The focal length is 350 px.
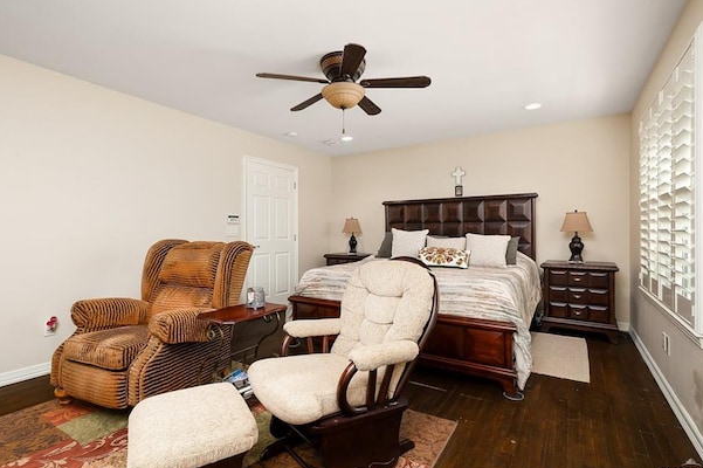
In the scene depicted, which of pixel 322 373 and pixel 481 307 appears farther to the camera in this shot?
pixel 481 307

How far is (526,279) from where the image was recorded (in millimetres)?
3511

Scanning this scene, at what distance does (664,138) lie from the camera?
2.46m

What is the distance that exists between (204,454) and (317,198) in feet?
15.9

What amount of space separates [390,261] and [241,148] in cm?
327

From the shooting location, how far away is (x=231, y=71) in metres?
2.95

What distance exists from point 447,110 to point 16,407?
443cm

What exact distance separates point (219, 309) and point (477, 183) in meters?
3.81

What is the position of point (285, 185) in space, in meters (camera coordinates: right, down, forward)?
(-0.97, -0.72, 5.28)

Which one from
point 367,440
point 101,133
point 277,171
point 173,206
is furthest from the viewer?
point 277,171

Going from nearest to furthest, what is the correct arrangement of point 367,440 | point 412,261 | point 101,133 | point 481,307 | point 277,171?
1. point 367,440
2. point 412,261
3. point 481,307
4. point 101,133
5. point 277,171

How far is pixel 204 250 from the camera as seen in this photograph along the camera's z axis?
2785 mm

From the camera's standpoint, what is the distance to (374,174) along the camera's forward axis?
5.79 meters

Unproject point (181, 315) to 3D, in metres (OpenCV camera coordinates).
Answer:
(-1.08, 0.52, 2.26)

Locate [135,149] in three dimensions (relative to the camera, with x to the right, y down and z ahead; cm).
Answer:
(-215, -84, 354)

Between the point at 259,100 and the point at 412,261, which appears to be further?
the point at 259,100

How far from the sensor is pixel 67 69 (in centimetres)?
295

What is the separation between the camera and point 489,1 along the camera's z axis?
2.05m

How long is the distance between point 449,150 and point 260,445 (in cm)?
439

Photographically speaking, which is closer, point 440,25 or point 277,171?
point 440,25

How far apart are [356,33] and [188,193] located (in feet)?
8.70

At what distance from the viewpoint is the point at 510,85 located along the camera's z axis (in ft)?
10.6

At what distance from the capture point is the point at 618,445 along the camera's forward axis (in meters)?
1.92
